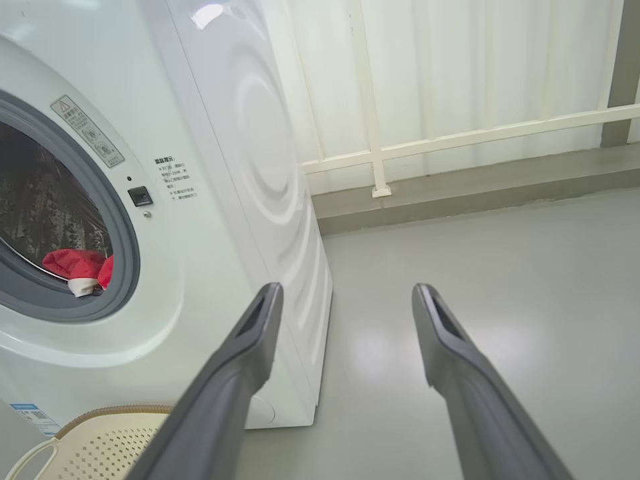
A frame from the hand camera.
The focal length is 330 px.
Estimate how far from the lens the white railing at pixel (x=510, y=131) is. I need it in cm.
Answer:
Roughly 109.2 cm.
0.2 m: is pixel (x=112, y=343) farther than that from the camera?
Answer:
Yep.
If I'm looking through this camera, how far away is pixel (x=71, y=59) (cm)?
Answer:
Roughly 30.9 cm.
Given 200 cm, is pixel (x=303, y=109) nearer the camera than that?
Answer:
Yep.
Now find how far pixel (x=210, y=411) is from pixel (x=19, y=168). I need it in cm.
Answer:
Roughly 79.7 cm.
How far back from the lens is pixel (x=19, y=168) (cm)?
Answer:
Roughly 62.3 cm.
